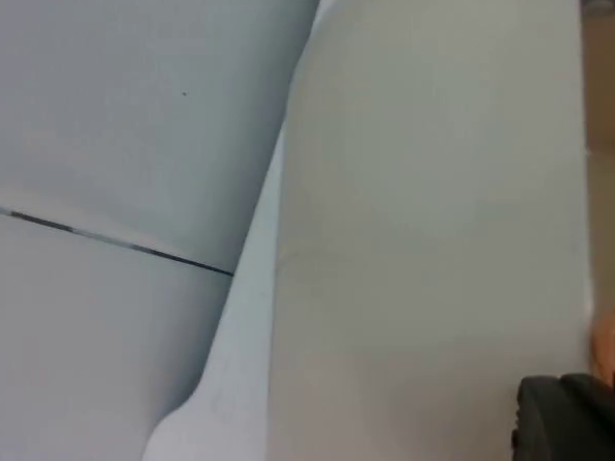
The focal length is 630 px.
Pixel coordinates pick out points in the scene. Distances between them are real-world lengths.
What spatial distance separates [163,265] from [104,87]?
137 mm

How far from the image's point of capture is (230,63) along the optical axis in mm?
481

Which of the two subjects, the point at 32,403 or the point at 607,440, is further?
the point at 32,403

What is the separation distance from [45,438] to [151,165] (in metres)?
0.186

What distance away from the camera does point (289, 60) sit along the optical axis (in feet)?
1.800

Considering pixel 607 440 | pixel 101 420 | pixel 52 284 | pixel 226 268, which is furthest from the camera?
pixel 226 268

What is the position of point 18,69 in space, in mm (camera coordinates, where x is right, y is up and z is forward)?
(-147, 82, 329)

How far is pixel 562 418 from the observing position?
0.321ft

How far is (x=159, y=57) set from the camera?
414 millimetres

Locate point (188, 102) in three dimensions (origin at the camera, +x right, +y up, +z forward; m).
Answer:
(-0.083, 0.089, 0.447)

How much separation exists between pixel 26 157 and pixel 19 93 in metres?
0.034

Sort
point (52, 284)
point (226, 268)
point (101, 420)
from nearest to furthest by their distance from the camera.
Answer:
point (52, 284) < point (101, 420) < point (226, 268)

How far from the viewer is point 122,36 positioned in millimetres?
385

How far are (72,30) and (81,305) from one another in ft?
0.536

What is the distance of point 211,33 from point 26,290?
0.707 feet

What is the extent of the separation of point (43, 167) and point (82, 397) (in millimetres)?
157

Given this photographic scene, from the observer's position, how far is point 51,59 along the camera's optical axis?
0.344 meters

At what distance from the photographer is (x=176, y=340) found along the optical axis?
1.613 feet

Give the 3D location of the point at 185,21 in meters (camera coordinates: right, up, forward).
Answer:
(-0.081, 0.139, 0.429)

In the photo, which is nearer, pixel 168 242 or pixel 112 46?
pixel 112 46

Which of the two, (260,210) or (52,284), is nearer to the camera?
(52,284)

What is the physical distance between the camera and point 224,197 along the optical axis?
0.507 metres

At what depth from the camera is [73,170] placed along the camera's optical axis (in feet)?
1.223
